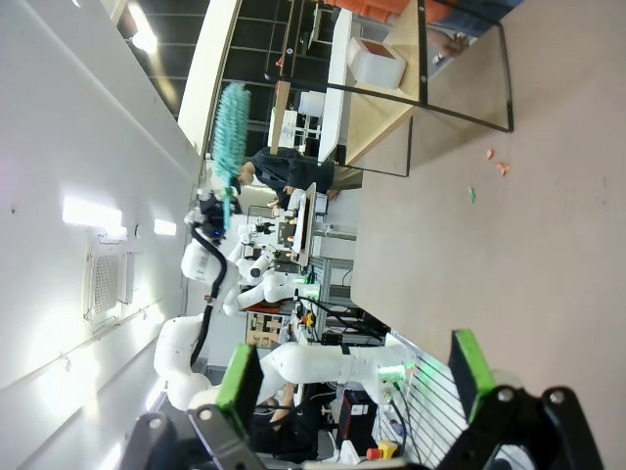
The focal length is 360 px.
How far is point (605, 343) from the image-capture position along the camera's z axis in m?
0.247

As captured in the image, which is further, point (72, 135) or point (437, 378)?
point (72, 135)

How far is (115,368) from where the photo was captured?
120.12 inches

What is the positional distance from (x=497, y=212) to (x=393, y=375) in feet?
2.123

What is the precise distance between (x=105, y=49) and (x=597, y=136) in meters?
3.043

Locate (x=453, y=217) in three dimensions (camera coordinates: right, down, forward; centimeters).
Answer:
(26.3, -4.9, 60.2)

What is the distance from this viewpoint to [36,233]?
1773mm

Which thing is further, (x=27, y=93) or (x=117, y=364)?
(x=117, y=364)

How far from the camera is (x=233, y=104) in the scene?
0.899 meters

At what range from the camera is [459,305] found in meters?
0.547

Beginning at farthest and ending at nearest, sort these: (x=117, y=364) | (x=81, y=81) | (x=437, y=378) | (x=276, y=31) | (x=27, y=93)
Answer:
(x=276, y=31), (x=117, y=364), (x=81, y=81), (x=27, y=93), (x=437, y=378)

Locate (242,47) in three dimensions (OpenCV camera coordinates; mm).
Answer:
(-1123, -3448, 5518)

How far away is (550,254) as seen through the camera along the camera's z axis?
13.89 inches

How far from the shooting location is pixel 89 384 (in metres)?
2.468

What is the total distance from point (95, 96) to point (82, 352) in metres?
2.017

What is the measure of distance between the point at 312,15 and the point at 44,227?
4390 mm

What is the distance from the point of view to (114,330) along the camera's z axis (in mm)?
3056

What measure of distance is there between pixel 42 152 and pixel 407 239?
2152 millimetres

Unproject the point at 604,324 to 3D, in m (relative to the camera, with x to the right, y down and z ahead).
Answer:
(0.290, 0.077, 0.253)

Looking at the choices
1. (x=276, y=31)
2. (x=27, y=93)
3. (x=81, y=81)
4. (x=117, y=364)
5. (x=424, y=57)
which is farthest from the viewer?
(x=276, y=31)

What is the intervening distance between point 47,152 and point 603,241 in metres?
2.514

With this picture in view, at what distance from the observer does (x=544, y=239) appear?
1.203ft

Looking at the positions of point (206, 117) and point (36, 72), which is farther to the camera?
point (206, 117)
